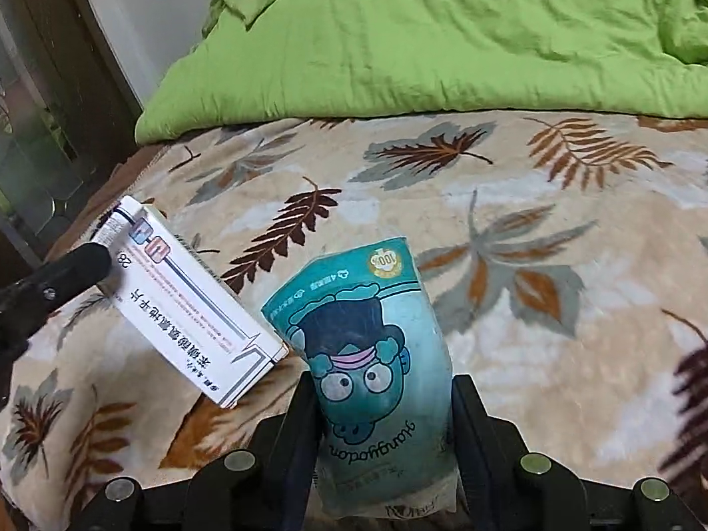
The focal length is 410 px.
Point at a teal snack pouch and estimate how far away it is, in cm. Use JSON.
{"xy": [364, 324], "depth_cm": 10.9}
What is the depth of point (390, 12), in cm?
49.5
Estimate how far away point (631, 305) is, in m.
0.234
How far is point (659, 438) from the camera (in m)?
0.170
